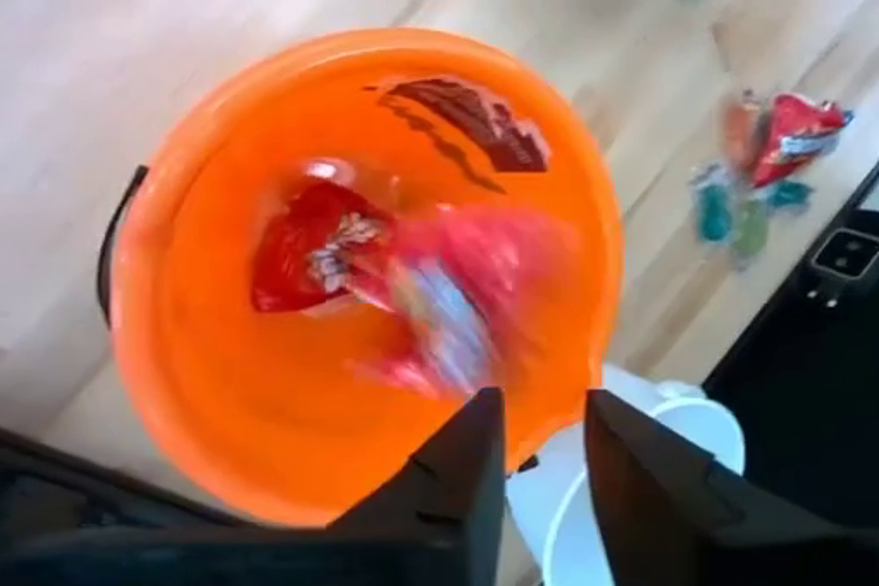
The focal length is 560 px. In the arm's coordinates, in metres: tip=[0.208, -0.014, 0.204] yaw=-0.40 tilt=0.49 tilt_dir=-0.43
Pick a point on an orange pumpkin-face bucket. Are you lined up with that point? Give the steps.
Orange pumpkin-face bucket: pixel (166, 224)
Where the gripper would land: (328, 231)
Error right in the picture ~ -0.062 m
Error up in the picture ~ 0.029 m
Picture right, in the arm's axes = (cos(yaw), sin(yaw)) = (cos(-0.40), sin(-0.40)) = (0.921, -0.389)
Picture up, in the arm's axes = (-sin(yaw), cos(yaw)) = (0.389, 0.921)
Move = error right * picture right + error up * picture up = -0.062 * (0.921, -0.389) + 0.029 * (0.389, 0.921) = (-0.046, 0.051) m
Target = tip + move = (0.208, -0.014) + (-0.046, 0.051) = (0.162, 0.037) m
Distance to move = sqrt((-0.046)**2 + 0.051**2) = 0.069 m
Lined up (within 0.02 m)? 0.069 >= 0.02, so no
